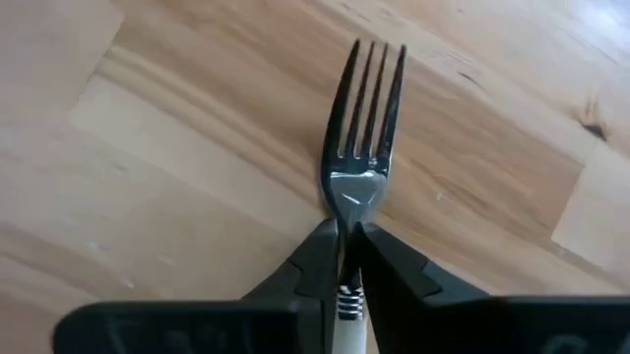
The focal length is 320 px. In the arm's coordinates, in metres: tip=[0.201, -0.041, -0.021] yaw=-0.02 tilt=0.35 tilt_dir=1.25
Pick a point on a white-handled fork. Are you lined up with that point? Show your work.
White-handled fork: at (363, 147)
Going straight down, the gripper lands at: (351, 232)
Error right in the picture ≈ 0.002 m
Error up in the picture ≈ 0.028 m
Picture right, in the arm's axes = (cos(yaw), sin(yaw)) = (cos(-0.02), sin(-0.02)) = (1.000, -0.020)
Picture up, in the arm's axes = (-sin(yaw), cos(yaw)) = (0.020, 1.000)
Move = error right × picture right + error up × picture up = 0.002 × (1.000, -0.020) + 0.028 × (0.020, 1.000) = (0.003, 0.028) m
New position = tip + move = (0.201, -0.041) + (0.003, 0.028) = (0.204, -0.013) m
Length of the move = √(0.003² + 0.028²) = 0.028 m
Lined up (within 0.02 m)? 0.028 ≥ 0.02, so no
